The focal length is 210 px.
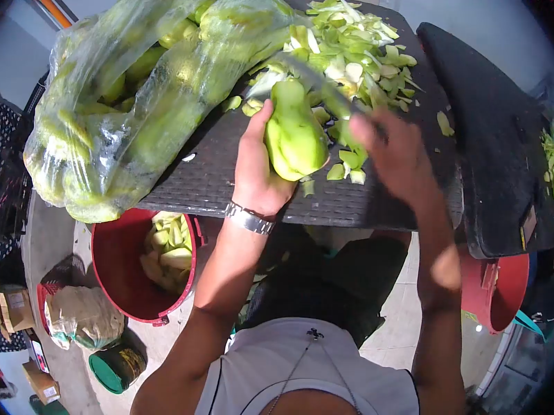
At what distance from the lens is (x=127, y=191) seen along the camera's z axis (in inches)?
10.56

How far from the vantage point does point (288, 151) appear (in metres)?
0.239

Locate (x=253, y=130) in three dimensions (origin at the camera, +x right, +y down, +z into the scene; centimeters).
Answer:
(-2.7, -9.0, 24.0)

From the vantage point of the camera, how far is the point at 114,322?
0.796 metres

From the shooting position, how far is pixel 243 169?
24.4cm

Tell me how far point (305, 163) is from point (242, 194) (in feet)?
0.267

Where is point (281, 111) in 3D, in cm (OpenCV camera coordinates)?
(0.7, -11.9, 24.6)

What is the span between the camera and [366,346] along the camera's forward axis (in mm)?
868

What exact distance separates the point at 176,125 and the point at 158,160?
0.062 m

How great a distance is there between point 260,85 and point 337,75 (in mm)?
155

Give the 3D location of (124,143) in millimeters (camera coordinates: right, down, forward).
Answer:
(-194, -82, 215)

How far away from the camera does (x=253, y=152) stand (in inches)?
9.53

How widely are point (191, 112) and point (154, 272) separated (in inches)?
29.44

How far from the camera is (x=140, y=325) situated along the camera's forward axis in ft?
2.990

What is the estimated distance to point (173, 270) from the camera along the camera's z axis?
2.547ft

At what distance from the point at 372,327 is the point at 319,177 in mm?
429

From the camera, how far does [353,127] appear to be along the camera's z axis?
203 mm
